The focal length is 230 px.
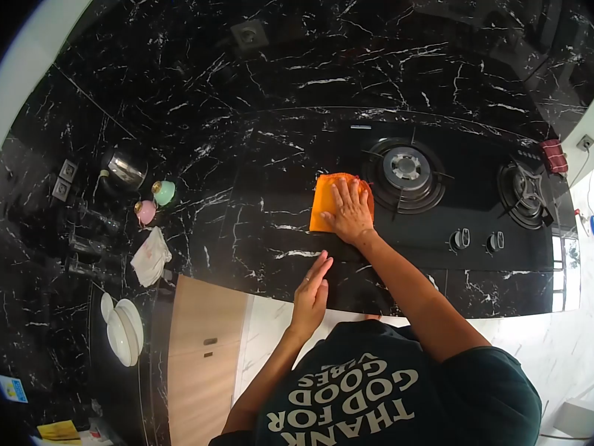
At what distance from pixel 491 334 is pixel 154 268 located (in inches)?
72.71

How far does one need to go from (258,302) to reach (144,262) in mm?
857

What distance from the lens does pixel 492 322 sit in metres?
0.930

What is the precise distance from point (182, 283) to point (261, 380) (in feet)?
1.963

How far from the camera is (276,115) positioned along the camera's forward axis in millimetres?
717

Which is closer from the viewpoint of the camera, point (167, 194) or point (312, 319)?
point (312, 319)

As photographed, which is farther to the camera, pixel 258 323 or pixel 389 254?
pixel 258 323

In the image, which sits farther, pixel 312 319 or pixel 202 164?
pixel 202 164

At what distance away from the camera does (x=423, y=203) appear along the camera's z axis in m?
0.490

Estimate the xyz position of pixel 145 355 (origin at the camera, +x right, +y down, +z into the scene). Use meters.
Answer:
(-0.539, 0.457, 0.567)

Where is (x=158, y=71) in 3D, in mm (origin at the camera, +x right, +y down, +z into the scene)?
(-499, -529, 561)

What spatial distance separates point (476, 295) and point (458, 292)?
5.7 cm

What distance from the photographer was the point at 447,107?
20.71 inches

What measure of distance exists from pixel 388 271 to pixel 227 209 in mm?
468

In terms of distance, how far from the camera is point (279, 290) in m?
0.534

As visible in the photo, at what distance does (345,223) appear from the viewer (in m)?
0.493

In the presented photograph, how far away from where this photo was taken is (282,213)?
23.36 inches

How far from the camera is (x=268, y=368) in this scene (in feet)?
1.143

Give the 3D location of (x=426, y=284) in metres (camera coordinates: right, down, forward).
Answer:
(0.213, 0.102, 0.326)

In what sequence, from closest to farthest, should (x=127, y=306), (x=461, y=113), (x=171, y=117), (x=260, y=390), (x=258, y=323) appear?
(x=260, y=390), (x=461, y=113), (x=127, y=306), (x=171, y=117), (x=258, y=323)

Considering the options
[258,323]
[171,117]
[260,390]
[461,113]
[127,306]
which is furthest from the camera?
[258,323]

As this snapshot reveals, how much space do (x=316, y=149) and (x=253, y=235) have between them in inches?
11.79

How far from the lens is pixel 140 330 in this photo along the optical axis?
0.591 meters
